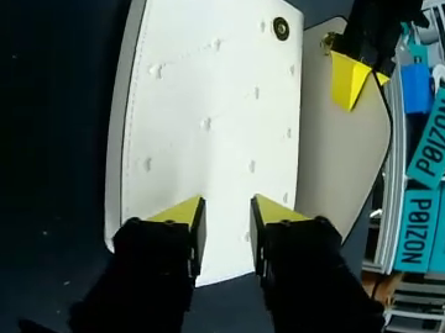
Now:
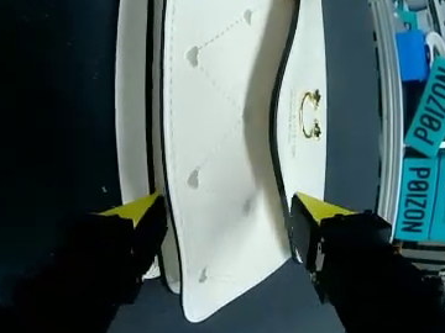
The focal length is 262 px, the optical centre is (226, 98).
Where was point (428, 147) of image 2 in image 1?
[429, 178]
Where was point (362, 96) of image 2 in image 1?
hidden
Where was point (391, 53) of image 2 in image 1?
[396, 87]
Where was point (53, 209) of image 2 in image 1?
[65, 183]
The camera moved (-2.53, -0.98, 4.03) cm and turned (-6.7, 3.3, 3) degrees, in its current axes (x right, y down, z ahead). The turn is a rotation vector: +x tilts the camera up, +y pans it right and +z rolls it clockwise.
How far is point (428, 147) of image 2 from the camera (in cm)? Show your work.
In image 1: (429, 178)
Lens distortion: too large to triangulate
Depth by eye ≈ 72.1 cm
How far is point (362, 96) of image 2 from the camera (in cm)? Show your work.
In image 1: hidden, so can't triangulate
Depth by eye ≈ 40.2 cm
